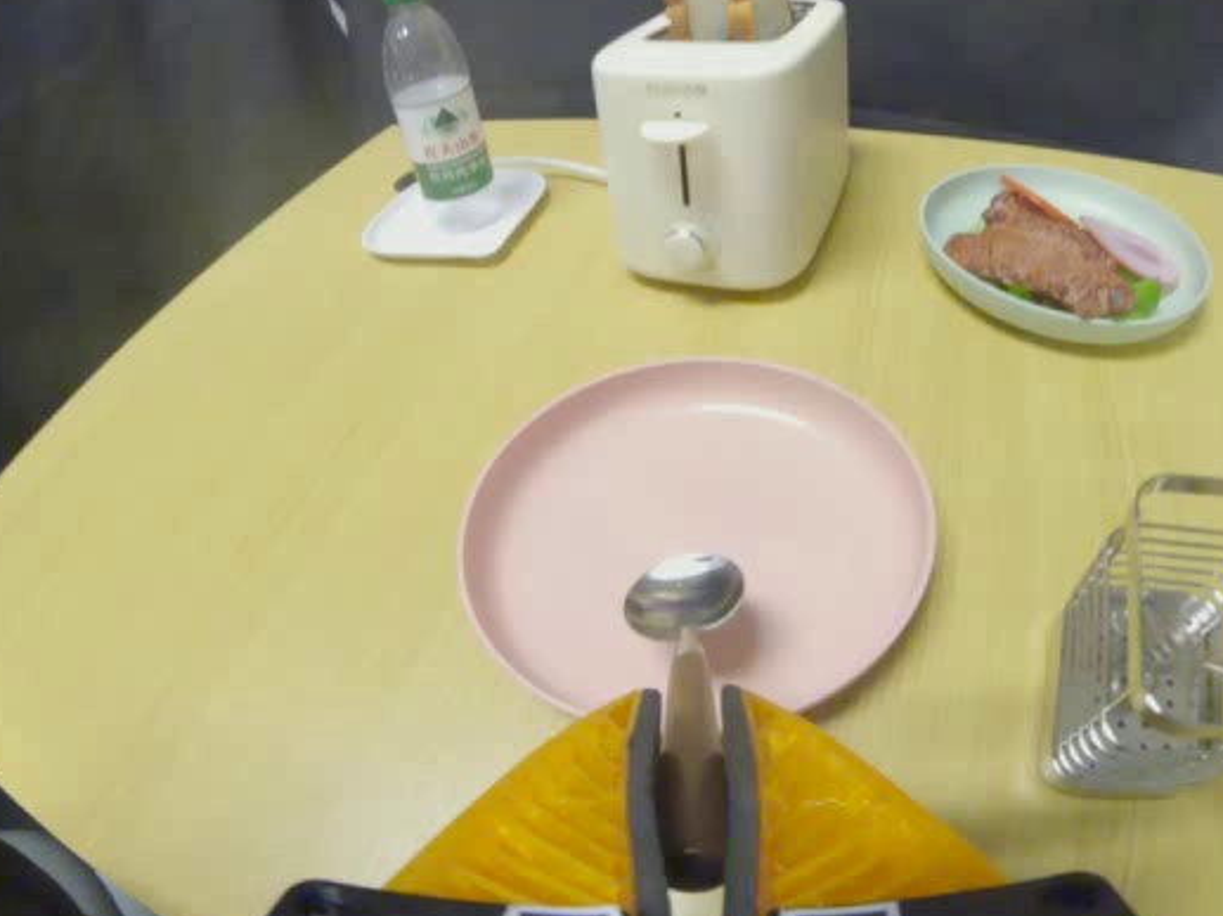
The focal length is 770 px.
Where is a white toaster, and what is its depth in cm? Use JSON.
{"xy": [720, 107], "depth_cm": 38.6}
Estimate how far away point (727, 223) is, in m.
0.44
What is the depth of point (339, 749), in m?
0.27
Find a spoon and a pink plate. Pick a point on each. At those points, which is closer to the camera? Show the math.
Spoon: pixel (689, 592), depth: about 25.7 cm
Pink plate: pixel (699, 455), depth: about 38.1 cm
Compare the depths: 25.7 < 38.1
Closer to the camera: spoon
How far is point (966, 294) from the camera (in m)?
0.45
